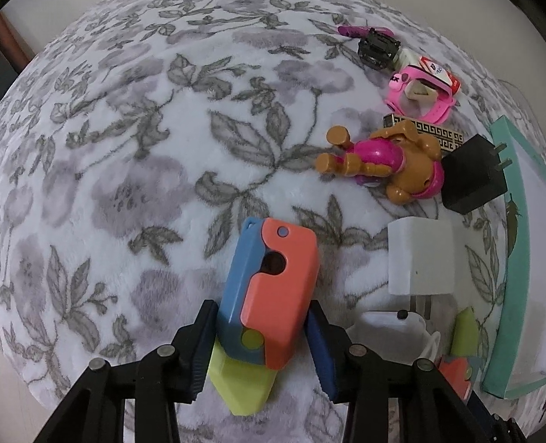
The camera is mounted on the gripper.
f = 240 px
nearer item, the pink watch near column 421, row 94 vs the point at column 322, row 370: point at column 322, row 370
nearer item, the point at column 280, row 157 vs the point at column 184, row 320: point at column 184, row 320
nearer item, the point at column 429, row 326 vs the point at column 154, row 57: point at column 429, row 326
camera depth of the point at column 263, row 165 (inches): 5.5
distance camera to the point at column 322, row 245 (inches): 5.1
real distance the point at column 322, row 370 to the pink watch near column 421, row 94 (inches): 9.5
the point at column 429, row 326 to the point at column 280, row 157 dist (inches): 5.8
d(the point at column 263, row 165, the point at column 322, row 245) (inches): 2.3
